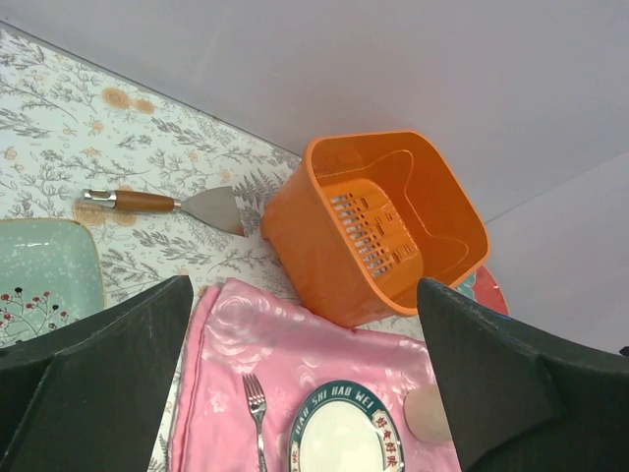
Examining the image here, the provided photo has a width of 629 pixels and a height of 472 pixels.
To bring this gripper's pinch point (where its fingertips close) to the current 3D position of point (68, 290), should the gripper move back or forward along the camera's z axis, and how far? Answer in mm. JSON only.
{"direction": "forward", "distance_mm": 244}

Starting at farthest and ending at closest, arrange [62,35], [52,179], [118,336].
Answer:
[62,35], [52,179], [118,336]

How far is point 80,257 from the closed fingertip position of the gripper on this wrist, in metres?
0.354

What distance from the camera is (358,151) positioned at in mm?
672

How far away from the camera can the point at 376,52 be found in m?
0.606

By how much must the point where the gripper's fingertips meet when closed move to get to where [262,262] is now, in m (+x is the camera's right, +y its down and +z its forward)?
(-0.066, 0.017, 0.445)

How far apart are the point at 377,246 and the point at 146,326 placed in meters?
0.667

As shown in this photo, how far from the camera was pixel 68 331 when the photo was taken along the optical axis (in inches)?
3.52

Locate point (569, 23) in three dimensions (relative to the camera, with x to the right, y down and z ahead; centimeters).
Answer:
(39.6, -32.6, 57.5)

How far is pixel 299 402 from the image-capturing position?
519mm

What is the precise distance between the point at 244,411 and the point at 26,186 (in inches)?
14.57

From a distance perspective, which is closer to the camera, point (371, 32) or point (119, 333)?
point (119, 333)

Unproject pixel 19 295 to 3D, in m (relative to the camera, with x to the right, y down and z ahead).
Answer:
(-0.280, 0.054, 0.370)

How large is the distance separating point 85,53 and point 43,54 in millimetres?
57

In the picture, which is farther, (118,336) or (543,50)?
(543,50)

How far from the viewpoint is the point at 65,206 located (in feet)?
1.506

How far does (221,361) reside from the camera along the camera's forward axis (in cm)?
48.0

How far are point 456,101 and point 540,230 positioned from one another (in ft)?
1.407

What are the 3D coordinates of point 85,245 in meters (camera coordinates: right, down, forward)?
(-0.241, 0.006, 0.415)

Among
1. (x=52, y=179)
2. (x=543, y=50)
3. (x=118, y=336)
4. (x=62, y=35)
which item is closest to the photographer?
(x=118, y=336)

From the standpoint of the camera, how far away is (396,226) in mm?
806

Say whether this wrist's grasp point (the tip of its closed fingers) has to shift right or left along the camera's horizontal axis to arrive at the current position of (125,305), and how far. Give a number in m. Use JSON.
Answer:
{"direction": "left", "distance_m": 0.051}

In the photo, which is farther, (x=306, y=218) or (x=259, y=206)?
(x=259, y=206)

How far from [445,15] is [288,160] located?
1.139 feet

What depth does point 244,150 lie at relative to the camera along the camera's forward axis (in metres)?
0.680

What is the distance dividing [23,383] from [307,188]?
17.29 inches

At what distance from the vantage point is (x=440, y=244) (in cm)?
76.6
